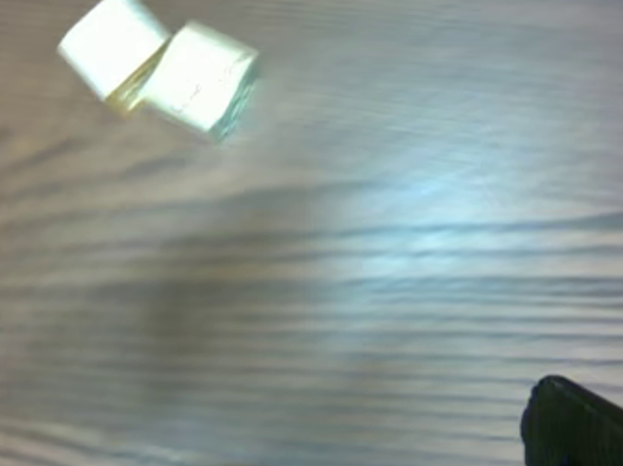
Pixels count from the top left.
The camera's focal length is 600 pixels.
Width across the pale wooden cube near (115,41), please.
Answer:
About 36mm
